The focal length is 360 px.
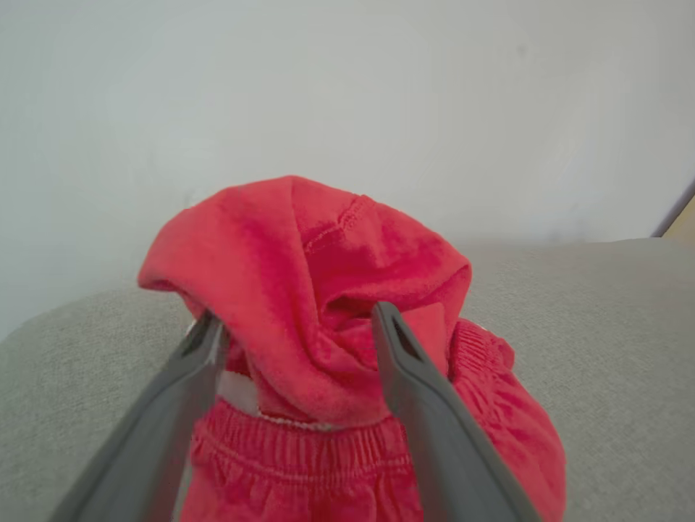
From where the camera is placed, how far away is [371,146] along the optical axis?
0.383 metres

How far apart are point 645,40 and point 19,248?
28.69 inches

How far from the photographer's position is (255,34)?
0.919ft

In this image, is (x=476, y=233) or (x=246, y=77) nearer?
(x=246, y=77)

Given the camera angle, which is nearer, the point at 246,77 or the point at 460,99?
the point at 246,77

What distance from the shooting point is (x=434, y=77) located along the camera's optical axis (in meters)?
0.372

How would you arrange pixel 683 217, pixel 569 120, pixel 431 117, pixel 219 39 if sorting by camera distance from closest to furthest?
pixel 219 39, pixel 431 117, pixel 569 120, pixel 683 217

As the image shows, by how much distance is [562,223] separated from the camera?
63.4cm

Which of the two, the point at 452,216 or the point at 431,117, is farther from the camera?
the point at 452,216

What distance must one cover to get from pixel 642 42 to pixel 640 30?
0.064 ft

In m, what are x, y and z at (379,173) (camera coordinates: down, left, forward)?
(-0.096, -0.034, 0.408)

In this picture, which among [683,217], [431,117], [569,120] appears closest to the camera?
[431,117]

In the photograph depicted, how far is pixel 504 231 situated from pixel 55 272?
583mm

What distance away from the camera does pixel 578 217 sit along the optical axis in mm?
643

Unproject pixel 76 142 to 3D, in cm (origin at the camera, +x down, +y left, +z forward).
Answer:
(-9.4, 21.1, 25.8)

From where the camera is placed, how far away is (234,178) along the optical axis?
0.335m

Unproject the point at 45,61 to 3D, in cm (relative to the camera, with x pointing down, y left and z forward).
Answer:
(-13.9, 20.8, 22.5)

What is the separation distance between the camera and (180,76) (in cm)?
27.0

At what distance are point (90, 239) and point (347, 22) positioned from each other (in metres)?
0.293

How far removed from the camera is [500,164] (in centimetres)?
48.3

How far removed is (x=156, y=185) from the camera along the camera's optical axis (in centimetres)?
30.5

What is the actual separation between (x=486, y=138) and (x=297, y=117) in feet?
0.785

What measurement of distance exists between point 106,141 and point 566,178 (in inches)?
23.32
